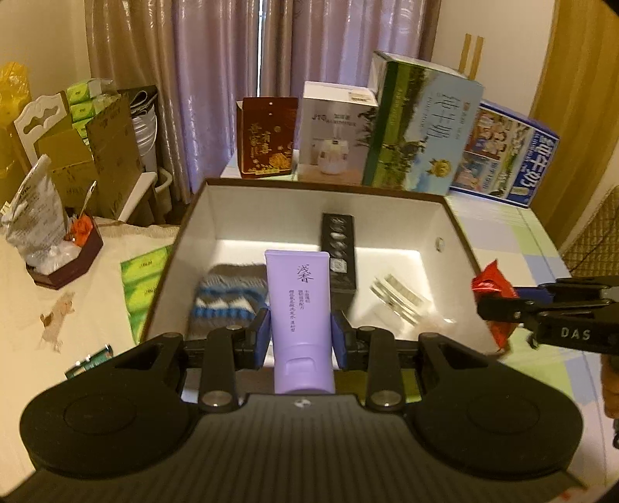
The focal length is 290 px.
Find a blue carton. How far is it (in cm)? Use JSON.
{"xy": [507, 154], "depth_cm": 52.6}
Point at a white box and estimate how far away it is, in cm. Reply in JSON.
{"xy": [334, 131], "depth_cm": 50.4}
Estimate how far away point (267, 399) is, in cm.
6.1
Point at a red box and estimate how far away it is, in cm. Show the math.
Location: (267, 135)
Edges: (236, 137), (294, 137)
Span in pixels = 294 − 236 = 58 px
True span ≈ 11.1 cm
Depth = focal length × true span ÷ span in pixels = 290 × 11.1 ÷ 58 = 55.5 cm
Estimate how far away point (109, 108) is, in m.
0.811
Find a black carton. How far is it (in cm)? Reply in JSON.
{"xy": [338, 251], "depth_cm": 34.3}
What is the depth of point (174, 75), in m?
1.172
